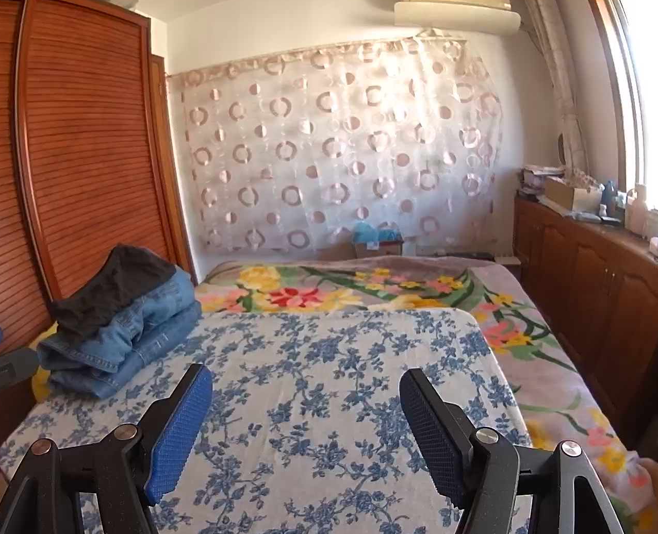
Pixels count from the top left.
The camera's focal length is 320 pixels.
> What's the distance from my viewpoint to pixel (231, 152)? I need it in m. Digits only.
2.11
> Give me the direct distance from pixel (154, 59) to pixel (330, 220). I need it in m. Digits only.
1.86
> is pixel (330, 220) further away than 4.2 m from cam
no
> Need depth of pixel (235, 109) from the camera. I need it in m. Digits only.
2.00
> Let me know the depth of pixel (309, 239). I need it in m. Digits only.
2.27
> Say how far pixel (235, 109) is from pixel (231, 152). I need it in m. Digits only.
0.33
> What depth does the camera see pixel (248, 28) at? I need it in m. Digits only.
1.78
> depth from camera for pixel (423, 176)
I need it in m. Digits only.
2.02
